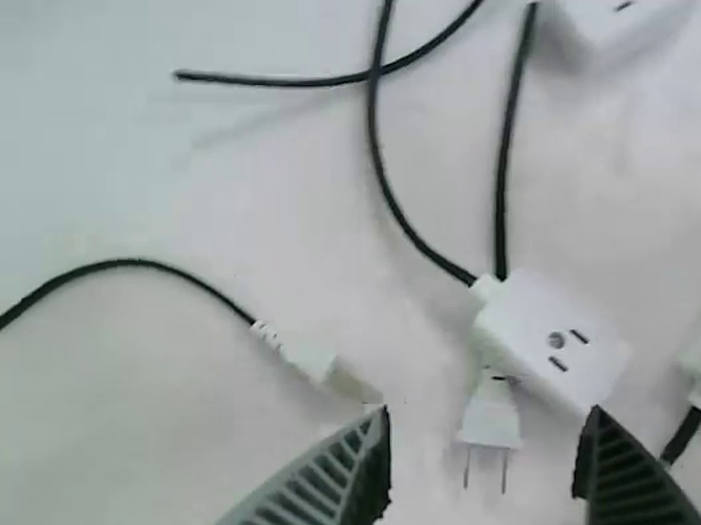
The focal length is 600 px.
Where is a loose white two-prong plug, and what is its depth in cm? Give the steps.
Pixel: (487, 423)
Edge pixels: (464, 423), (520, 438)
Size in pixels = √((520 - 464)² + (438 - 423)²) = 58 px
Physical size ≈ 2.0 cm
Distance = focal length · physical size / size in pixels = 600 · 2.0 / 58 = 20.7 cm
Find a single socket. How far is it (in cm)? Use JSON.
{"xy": [556, 340], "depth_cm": 19.4}
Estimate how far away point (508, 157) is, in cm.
22.0
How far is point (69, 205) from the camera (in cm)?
24.5
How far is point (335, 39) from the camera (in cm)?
23.7
